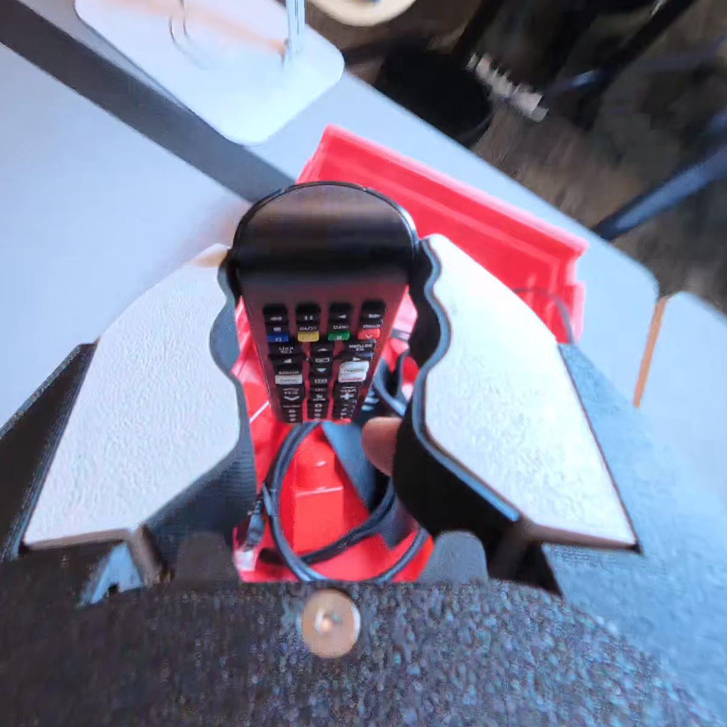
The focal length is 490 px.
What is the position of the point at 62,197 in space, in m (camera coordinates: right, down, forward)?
(-0.234, -0.131, 0.348)

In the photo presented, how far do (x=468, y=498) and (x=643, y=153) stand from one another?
79.67 inches

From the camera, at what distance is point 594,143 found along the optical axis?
5.297ft

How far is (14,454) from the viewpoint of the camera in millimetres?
71

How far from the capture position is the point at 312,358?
157 mm

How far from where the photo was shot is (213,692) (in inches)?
1.98

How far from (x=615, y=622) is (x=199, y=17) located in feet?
1.762

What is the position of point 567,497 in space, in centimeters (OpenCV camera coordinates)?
(2.7, 1.6, 7.1)

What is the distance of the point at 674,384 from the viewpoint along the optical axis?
49.1 centimetres

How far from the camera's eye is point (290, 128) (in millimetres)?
427

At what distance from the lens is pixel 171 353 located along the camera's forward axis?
3.46 inches

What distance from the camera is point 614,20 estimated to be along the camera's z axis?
1.790 meters

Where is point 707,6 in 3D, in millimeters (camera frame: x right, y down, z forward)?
(1571, -1647, 2092)

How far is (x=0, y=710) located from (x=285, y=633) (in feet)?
0.085

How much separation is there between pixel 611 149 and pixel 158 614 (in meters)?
1.959

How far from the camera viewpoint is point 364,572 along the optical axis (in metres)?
0.349
